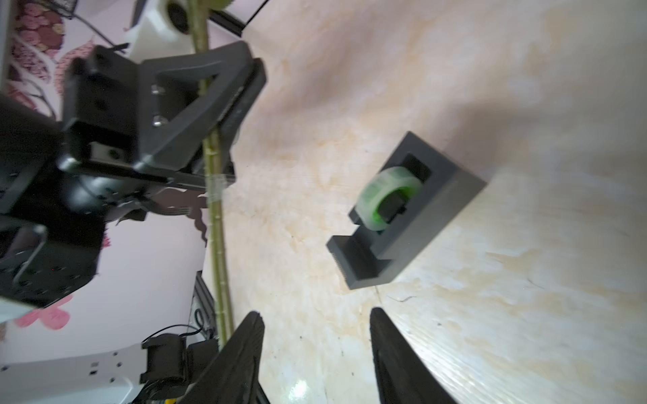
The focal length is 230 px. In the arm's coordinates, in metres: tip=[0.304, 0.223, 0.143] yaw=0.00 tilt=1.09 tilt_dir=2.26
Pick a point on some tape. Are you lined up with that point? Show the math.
Tape: pixel (389, 199)
Spot straight below the gripper: (447, 299)
Error right in the image ≈ -0.002 m
Error up in the image ≈ 0.063 m
Image right, in the arm's axes = (cos(yaw), sin(yaw)) = (cos(0.00), sin(0.00)) = (1.000, 0.000)
Image up, in the arm's axes = (-sin(yaw), cos(yaw)) = (0.000, 1.000)
Move = error right · image right + error up · image up = -0.002 · (1.000, 0.000) + 0.063 · (0.000, 1.000) = (-0.002, 0.063) m
Goal = tip + move = (0.304, 0.223) + (-0.002, 0.063) = (0.302, 0.286) m
Length of the move = √((-0.002)² + 0.063²) = 0.063 m
Lined up (within 0.02 m)? 0.063 ≥ 0.02, so no
